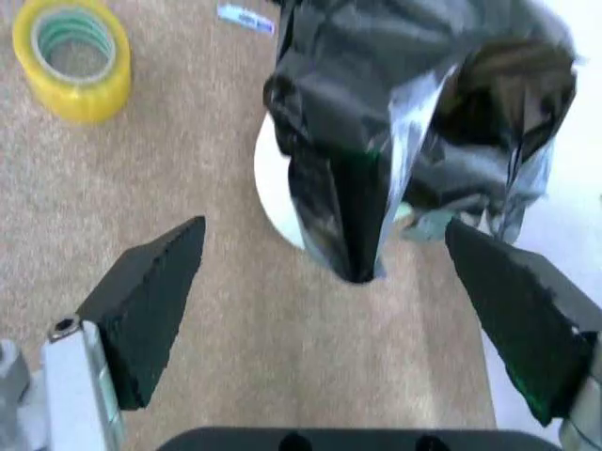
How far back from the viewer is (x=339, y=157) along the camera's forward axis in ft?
0.608

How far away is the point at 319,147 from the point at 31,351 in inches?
14.21

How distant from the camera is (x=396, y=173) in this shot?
189mm

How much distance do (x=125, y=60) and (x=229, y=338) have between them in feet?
1.032

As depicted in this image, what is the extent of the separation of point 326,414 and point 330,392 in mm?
25

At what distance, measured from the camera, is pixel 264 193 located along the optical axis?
45.9 cm

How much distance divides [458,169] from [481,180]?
2.1cm

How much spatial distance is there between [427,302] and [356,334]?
0.175 metres

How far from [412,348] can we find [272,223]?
30.6cm

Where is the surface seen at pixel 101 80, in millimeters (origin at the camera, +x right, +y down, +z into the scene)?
(-253, -143, 376)

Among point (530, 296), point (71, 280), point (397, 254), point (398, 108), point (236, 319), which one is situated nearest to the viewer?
point (530, 296)

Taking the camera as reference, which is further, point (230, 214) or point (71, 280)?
point (230, 214)

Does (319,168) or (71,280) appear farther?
(71,280)

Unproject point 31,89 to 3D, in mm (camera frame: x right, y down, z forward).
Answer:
(-343, -135, 377)

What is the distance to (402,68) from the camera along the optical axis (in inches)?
7.50

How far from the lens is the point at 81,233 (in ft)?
1.212

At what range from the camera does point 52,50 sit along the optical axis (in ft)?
1.279

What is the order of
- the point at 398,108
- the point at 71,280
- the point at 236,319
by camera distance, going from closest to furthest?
1. the point at 398,108
2. the point at 71,280
3. the point at 236,319

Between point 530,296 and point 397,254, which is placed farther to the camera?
point 397,254

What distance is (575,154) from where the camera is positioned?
503 mm

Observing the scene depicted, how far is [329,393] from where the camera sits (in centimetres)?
46.3

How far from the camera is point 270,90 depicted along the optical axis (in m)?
0.203

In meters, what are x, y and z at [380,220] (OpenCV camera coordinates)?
(0.051, -0.005, 0.194)
